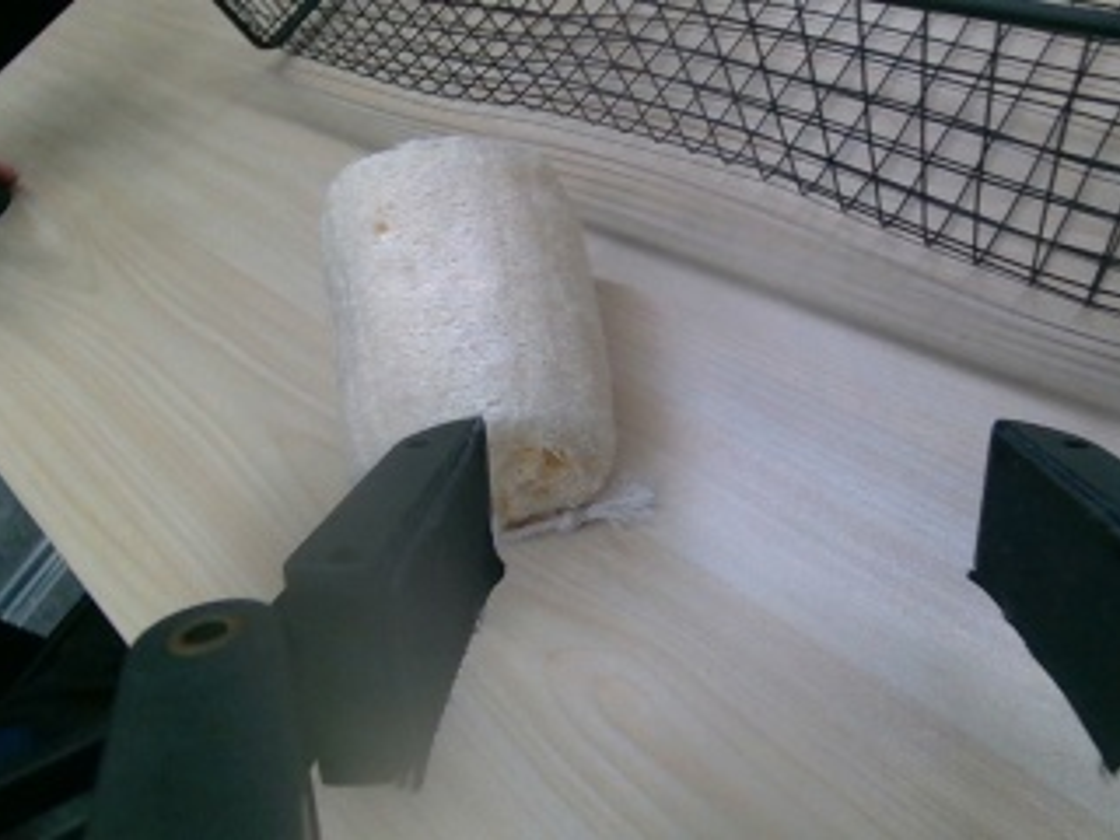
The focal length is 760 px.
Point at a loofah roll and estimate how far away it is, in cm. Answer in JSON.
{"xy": [460, 330], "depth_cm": 15.4}
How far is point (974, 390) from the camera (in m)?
0.17
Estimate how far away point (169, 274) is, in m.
0.29
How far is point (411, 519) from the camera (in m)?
0.08
